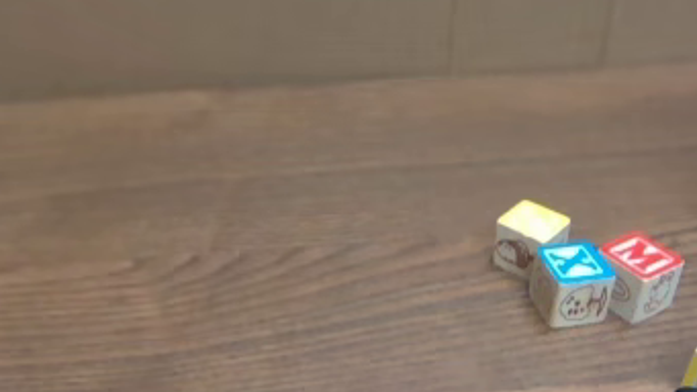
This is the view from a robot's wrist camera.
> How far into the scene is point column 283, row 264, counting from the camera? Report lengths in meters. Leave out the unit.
0.390
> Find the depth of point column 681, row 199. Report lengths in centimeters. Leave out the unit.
44.7
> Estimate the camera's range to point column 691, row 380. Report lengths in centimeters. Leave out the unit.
30.1
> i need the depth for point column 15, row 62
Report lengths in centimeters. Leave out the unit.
59.7
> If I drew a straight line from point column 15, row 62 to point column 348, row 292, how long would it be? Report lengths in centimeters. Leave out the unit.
42.4
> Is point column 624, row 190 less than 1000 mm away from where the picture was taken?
yes
